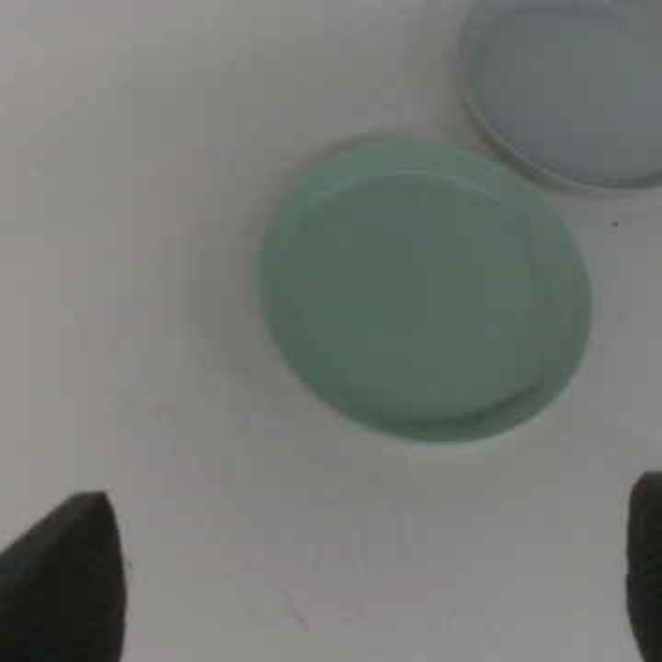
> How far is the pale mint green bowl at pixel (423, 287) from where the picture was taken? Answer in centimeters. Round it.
46 cm.
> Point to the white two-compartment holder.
This photo doesn't show any white two-compartment holder.
